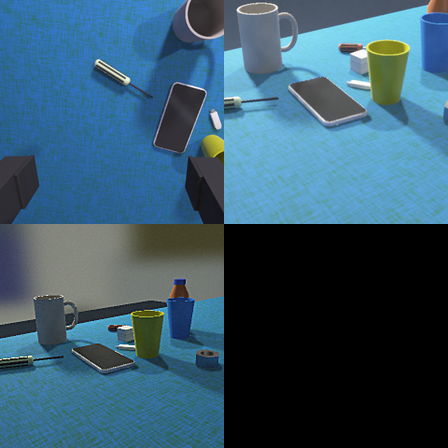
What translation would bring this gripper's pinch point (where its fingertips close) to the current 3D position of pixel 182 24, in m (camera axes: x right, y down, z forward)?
(0.108, -0.168, 0.185)

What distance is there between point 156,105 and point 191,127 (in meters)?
0.089

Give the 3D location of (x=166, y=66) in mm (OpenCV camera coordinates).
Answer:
(110, -91, 401)

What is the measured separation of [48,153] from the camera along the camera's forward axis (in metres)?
0.491

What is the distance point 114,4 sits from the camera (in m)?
0.382

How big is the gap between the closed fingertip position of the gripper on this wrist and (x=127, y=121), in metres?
0.328

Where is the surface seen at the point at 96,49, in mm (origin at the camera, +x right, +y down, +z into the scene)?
(-32, -124, 410)

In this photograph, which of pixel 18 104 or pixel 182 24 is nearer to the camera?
pixel 182 24

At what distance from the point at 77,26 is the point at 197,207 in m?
0.387

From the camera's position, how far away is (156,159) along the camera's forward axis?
0.462 metres

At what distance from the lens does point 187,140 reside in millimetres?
431

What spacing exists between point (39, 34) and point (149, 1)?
0.223 meters

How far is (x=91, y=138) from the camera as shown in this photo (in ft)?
1.531

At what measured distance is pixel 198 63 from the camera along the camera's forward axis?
39.2cm

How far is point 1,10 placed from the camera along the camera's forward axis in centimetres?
41.2

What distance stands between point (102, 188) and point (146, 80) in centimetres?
28.4

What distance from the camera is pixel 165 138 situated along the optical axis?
0.435 meters

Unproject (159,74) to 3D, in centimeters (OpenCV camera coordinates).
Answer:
(9.6, -7.7, 40.7)

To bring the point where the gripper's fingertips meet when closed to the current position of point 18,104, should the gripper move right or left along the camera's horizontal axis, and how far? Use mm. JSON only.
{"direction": "left", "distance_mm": 205}

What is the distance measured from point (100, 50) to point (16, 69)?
184 mm

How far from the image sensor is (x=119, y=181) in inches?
19.30

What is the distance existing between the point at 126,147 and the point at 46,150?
7.44 inches
